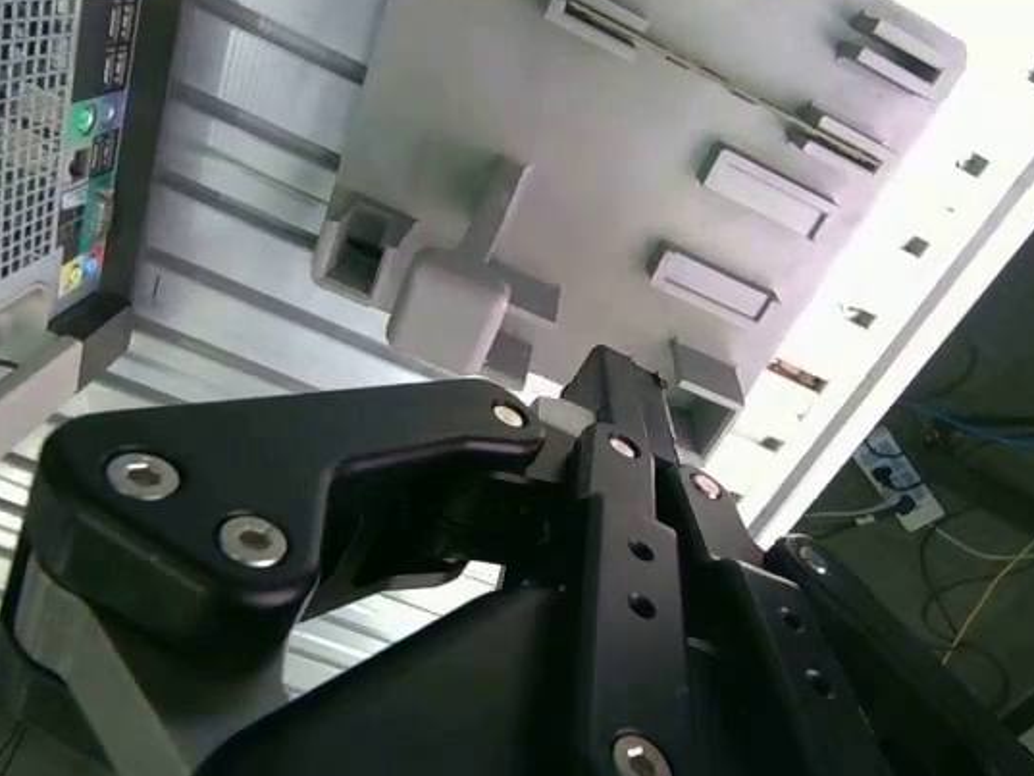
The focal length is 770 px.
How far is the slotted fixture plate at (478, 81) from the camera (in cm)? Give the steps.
Real span: about 23.6 cm
Edge pixels: (339, 181), (886, 181)
Apparent span = 886 - 339 = 547 px
Distance = focal length * real span / apparent span = 770 * 23.6 / 547 = 33.2 cm
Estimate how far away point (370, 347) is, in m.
0.38
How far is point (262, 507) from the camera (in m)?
0.08
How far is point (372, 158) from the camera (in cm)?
32.8
